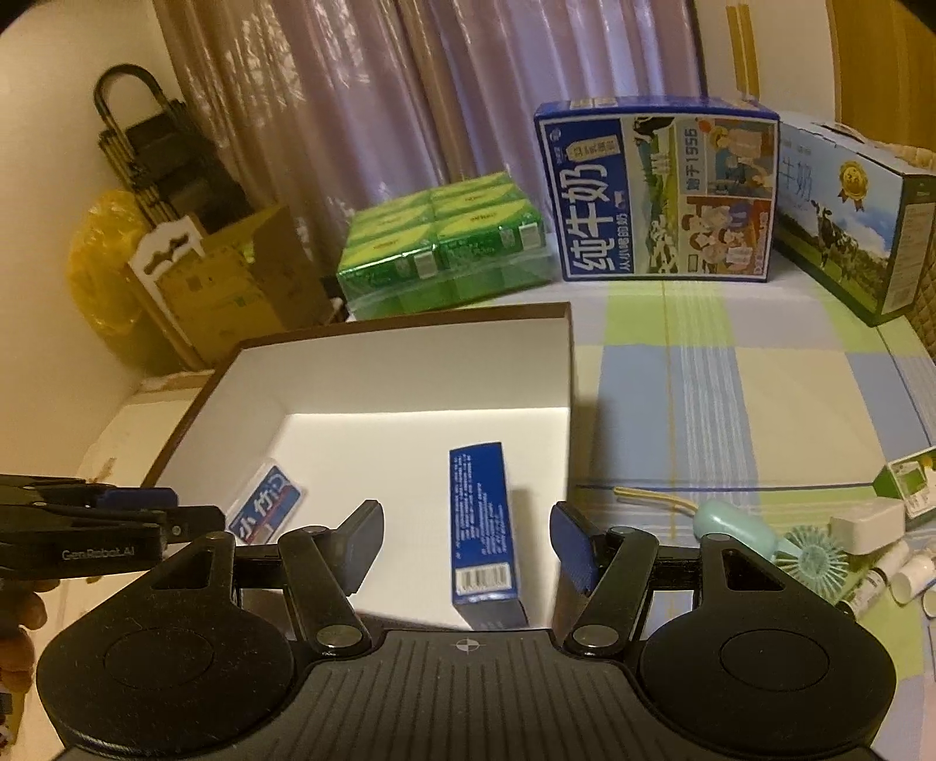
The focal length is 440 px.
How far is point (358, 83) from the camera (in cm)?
116.5
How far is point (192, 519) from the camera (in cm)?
18.5
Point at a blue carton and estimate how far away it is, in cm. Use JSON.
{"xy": [481, 527], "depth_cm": 26.6}
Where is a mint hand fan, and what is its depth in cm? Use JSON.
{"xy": [811, 554], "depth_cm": 21.4}
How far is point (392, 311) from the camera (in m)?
0.549
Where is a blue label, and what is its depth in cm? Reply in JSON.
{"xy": [267, 507], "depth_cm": 36.1}
